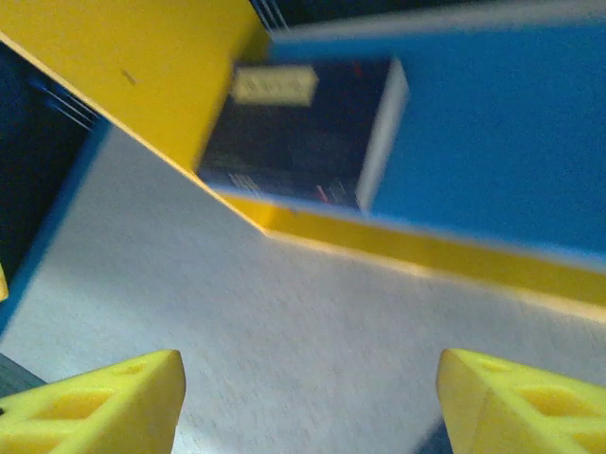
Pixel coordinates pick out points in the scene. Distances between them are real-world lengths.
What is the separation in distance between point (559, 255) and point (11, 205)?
2.899 feet

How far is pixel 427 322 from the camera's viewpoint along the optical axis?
0.395 metres

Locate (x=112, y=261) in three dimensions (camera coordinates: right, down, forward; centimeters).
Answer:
(-33.1, 5.3, 63.5)

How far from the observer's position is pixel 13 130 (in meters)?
0.702

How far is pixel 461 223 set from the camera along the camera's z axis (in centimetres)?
27.7

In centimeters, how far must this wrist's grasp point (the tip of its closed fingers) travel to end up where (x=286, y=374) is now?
37.0

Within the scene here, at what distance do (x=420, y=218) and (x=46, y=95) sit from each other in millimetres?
804

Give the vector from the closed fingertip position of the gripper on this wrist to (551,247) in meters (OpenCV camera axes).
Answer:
(0.165, -0.023, 0.155)

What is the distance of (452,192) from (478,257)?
133 mm

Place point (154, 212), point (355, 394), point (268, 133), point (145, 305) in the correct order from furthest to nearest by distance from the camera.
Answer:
point (154, 212)
point (145, 305)
point (355, 394)
point (268, 133)

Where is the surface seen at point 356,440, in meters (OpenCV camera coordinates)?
(0.054, 0.216, 0.380)

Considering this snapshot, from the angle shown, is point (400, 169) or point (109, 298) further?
point (109, 298)

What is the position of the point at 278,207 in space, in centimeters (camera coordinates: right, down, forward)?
(-3.5, -3.2, 51.6)

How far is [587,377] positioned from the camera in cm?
32.4

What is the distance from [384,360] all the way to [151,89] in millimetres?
353

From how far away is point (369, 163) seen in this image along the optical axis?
0.296 metres

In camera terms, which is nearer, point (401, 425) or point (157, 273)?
point (401, 425)

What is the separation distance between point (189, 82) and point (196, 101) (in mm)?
18

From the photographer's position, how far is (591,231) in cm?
24.1

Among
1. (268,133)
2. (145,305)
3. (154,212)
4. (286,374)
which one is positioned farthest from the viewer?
(154,212)

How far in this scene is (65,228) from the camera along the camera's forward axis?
72.8cm

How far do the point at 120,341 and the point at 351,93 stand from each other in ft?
1.613

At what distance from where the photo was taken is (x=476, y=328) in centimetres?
37.3

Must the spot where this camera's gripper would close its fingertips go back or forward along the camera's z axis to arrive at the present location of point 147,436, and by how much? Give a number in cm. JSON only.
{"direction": "back", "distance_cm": 1.9}

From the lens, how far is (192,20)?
0.347 m

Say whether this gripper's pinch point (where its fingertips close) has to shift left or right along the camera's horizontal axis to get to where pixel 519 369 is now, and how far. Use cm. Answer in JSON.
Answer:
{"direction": "right", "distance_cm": 4.3}

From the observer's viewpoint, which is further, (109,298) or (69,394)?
(109,298)
